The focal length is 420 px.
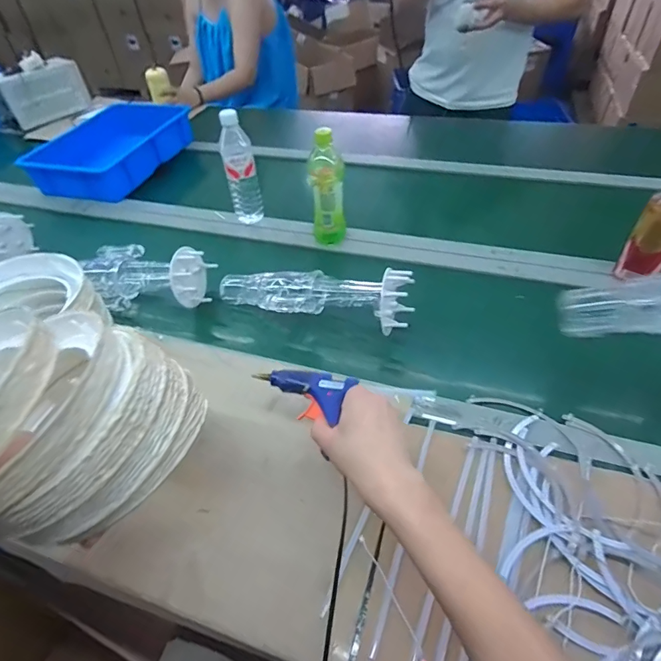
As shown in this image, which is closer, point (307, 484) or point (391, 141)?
point (307, 484)

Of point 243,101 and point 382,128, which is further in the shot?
point 243,101

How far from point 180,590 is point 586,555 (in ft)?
1.42

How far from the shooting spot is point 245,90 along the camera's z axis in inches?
65.50

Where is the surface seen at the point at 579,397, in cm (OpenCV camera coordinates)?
(45.0, 12.2, 76.3)

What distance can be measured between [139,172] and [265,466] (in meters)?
0.93

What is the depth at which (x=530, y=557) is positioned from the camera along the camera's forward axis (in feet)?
1.43

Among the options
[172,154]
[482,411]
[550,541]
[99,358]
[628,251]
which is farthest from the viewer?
[172,154]

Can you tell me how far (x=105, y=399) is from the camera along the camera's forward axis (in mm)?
366

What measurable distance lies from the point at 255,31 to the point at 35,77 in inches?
30.29

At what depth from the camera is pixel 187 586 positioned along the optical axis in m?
0.47

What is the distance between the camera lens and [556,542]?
0.44 meters

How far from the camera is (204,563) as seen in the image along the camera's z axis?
488mm

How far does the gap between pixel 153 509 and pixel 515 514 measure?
0.43m

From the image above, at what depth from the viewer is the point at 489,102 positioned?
1.33 m

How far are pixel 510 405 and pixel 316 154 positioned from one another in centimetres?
52.7

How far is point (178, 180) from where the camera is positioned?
132.4cm

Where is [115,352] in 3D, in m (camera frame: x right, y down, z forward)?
(-0.202, 0.020, 0.396)

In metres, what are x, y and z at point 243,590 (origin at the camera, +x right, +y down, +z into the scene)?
(-0.096, 0.287, 0.465)

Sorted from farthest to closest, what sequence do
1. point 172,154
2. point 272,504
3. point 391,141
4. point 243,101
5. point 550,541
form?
1. point 243,101
2. point 391,141
3. point 172,154
4. point 272,504
5. point 550,541

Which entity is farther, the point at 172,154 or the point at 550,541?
the point at 172,154

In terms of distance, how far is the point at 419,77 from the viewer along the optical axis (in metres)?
1.38

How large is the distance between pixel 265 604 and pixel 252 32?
180.1 centimetres
